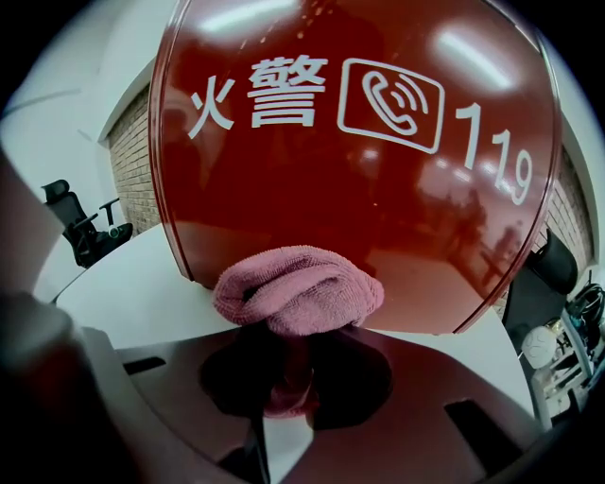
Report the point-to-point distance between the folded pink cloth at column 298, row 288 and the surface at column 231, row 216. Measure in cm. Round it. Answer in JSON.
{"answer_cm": 6}
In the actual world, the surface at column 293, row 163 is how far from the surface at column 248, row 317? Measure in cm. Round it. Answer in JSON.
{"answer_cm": 9}
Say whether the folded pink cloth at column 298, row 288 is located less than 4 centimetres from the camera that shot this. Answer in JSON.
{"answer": false}
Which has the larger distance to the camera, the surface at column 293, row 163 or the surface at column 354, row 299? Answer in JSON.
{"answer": "surface at column 354, row 299"}
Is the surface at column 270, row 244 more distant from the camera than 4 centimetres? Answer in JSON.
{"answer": true}
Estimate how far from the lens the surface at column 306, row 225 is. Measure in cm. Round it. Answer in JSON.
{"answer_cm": 8}
